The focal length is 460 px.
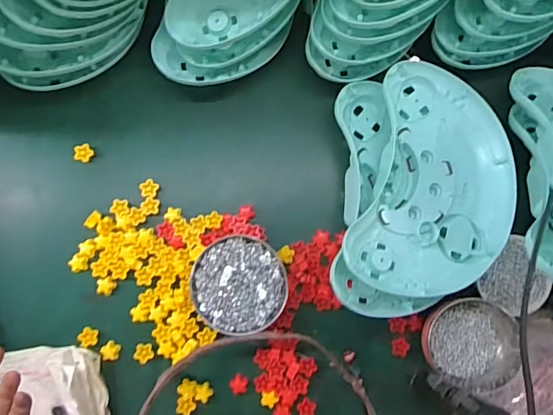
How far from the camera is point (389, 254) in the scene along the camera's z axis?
2.039ft

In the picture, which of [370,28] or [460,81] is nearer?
[370,28]

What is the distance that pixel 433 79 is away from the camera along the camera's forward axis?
677 millimetres

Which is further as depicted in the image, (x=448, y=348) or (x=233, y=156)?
(x=233, y=156)

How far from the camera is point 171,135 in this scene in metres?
0.711

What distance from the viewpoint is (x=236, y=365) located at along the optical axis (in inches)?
26.06

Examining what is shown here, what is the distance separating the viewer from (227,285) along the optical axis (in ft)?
2.092

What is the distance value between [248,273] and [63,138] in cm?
35.0

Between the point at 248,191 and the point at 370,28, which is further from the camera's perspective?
the point at 248,191

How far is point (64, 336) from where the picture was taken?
654 mm

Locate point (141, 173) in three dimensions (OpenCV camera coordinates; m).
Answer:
(-0.205, -0.052, 0.698)

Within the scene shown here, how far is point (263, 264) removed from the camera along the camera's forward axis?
0.639 m

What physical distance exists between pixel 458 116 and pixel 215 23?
0.376m

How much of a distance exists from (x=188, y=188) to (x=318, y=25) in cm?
29.9

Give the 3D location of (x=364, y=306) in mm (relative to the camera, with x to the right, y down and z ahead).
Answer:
(118, 132, 613)

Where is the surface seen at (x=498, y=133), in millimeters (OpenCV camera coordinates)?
(320, -106, 661)

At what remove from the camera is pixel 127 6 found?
58.9cm

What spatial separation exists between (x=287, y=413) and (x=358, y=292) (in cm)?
20.7

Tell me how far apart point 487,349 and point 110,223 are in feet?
1.864

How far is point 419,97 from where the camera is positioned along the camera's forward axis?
68.2 centimetres

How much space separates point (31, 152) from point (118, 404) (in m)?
0.390
